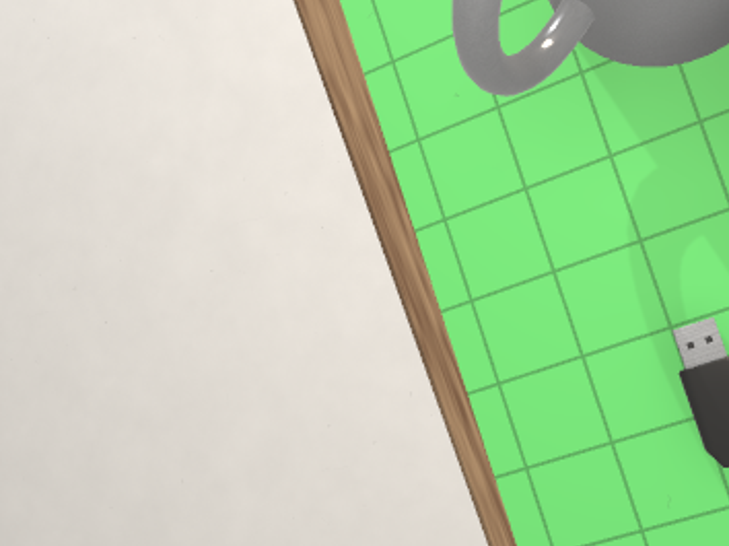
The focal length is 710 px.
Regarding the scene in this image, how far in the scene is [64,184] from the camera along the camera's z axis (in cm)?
112.5

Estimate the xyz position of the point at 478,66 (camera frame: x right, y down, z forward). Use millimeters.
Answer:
(26, -45, 159)

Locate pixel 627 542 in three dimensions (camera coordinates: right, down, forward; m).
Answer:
(0.079, 0.081, 0.198)

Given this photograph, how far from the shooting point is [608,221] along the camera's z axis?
0.684 ft

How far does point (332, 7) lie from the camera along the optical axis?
249 millimetres

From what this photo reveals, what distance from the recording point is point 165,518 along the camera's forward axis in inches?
40.14

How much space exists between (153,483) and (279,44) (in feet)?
2.07

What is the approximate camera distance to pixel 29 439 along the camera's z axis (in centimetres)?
111.2

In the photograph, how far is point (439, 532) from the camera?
874 mm

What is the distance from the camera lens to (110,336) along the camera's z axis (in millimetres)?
1076

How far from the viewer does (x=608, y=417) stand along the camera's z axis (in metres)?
0.20

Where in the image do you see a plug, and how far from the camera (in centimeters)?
(717, 396), 18.5 centimeters

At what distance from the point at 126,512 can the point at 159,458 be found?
0.308ft
